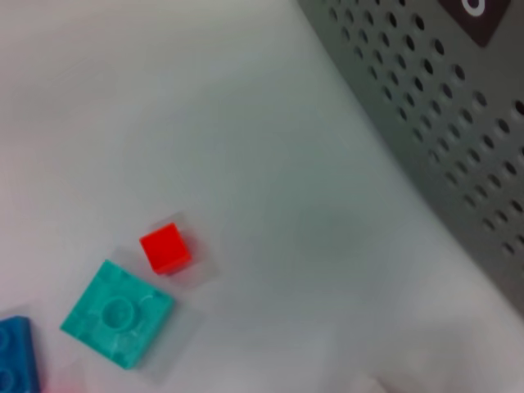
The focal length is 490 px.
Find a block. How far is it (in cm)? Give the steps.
Location: (120, 311)
Edge pixels: (84, 293), (154, 336)
Apparent size = √((154 − 84)² + (336 − 293)²) = 82 px
True size ≈ 3.3 cm
Distance = focal length × true size / apparent size = 490 × 3.3 / 82 = 19.7 cm
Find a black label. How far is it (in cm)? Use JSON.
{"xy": [479, 16], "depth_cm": 12.1}
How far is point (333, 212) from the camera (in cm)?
21.4
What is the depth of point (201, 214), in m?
0.21
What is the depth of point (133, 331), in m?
0.19
